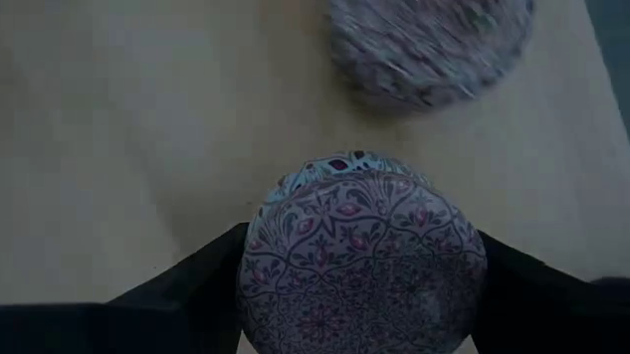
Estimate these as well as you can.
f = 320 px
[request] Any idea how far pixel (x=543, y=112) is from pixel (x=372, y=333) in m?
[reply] around 0.124 meters
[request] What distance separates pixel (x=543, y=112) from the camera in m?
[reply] around 0.138 meters
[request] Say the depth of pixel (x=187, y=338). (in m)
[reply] around 0.056 meters
